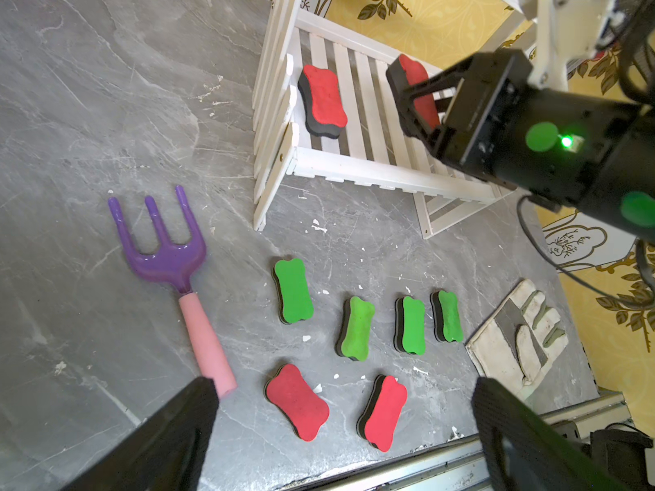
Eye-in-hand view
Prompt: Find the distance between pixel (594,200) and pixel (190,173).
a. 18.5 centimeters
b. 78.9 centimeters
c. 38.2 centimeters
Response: c

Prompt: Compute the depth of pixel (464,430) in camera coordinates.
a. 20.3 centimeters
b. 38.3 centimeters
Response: b

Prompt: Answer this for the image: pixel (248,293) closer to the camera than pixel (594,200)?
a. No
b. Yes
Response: a

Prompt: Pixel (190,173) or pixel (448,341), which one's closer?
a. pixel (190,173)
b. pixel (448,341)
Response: a

